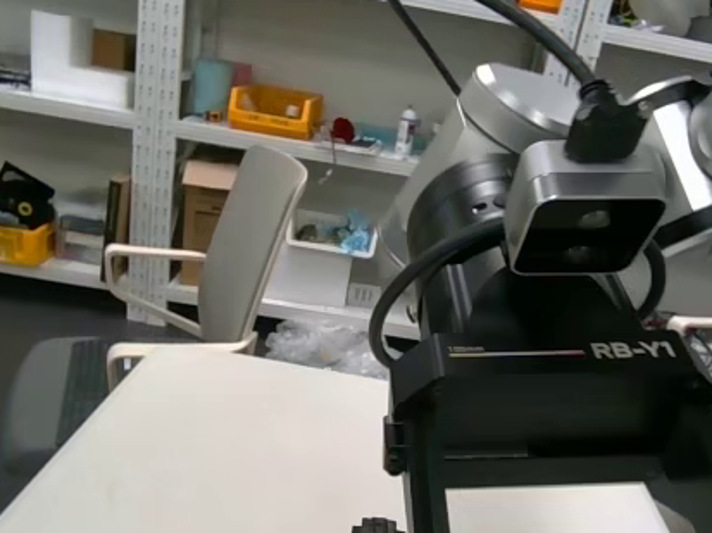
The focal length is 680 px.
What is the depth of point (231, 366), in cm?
103.7
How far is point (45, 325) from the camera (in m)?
2.673
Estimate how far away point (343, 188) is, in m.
2.926
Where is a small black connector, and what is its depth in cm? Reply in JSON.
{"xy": [600, 126], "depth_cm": 19.3}
